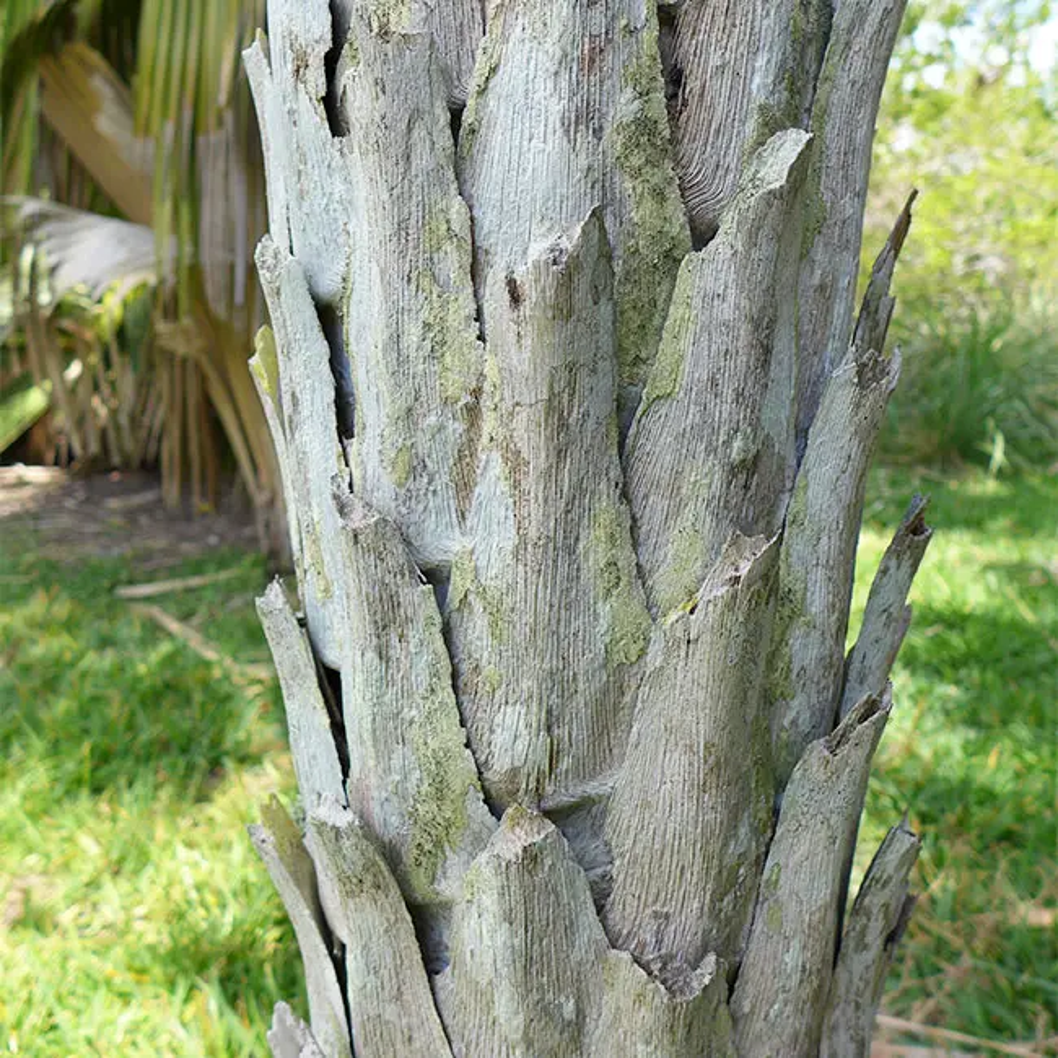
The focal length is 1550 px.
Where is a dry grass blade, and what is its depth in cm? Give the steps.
Location: (201, 643)
Edges: (132, 603), (271, 679)
Size in the image = sqrt((271 - 132)^2 + (679 - 603)^2) = 158 px
Real size: about 23.3 cm
Depth = focal length * real size / size in the image = 1550 * 23.3 / 158 = 228.6 cm
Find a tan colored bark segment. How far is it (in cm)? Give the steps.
Location: (550, 536)
Edges: (536, 804), (565, 233)
Size in the image = sqrt((565 - 536)^2 + (804 - 233)^2) = 572 px
Real size: about 32.9 cm
Depth = focal length * real size / size in the image = 1550 * 32.9 / 572 = 89.2 cm
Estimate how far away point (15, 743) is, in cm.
185.1
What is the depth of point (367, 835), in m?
0.913
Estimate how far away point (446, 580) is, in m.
0.916
